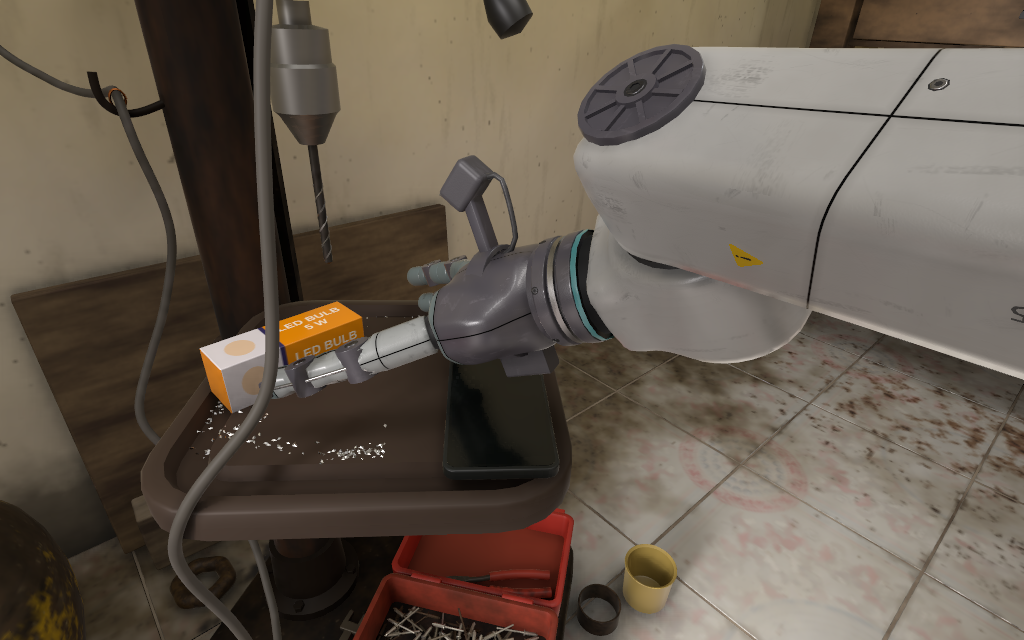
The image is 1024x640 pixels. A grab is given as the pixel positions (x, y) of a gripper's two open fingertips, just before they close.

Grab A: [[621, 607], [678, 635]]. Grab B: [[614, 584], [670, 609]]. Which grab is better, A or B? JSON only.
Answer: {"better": "B", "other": "misses"}

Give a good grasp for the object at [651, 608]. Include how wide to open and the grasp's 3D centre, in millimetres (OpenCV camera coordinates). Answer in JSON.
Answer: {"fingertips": [[613, 585], [674, 609]], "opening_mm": 84, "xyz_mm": [181, 381, 764]}

